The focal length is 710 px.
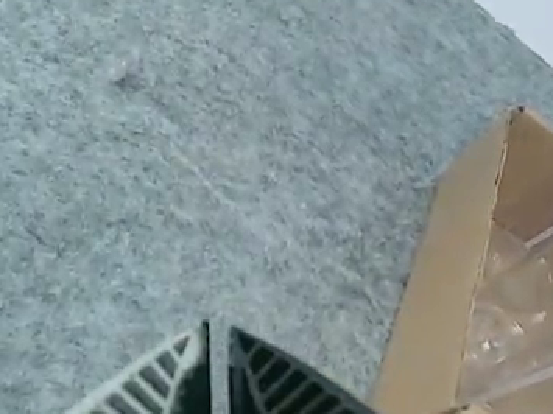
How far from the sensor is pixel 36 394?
17.6 centimetres

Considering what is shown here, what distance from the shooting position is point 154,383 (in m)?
0.120

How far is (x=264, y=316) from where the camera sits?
0.729 feet

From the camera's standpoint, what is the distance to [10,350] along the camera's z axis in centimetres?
17.7

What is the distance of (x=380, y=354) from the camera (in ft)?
0.788

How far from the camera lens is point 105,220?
0.686 ft
